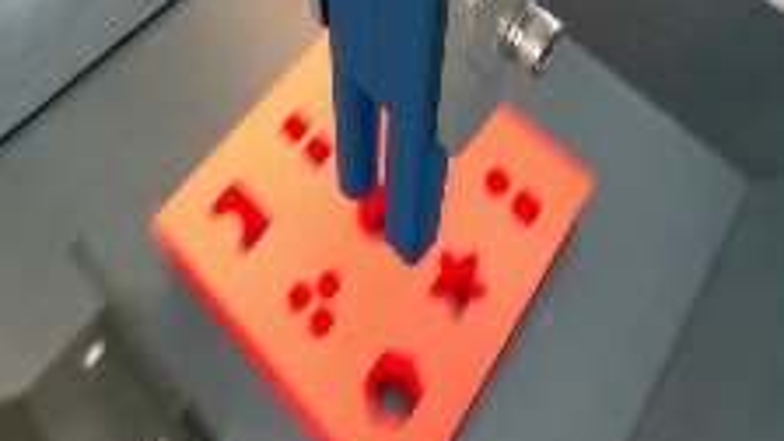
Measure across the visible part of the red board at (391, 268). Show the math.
Actual size ≈ 22.8 cm
Edge pixels: (229, 134), (495, 355)
Size in the image = √((495 − 229)² + (355 − 134)²) = 346 px
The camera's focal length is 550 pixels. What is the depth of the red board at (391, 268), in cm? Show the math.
Depth = focal length × actual size ÷ size in the image = 550 × 22.8 ÷ 346 = 36.2 cm
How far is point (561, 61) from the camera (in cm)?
52.0
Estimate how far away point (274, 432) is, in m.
0.38
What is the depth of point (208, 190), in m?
0.40
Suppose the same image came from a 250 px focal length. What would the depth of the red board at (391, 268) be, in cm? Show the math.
Depth = focal length × actual size ÷ size in the image = 250 × 22.8 ÷ 346 = 16.5 cm
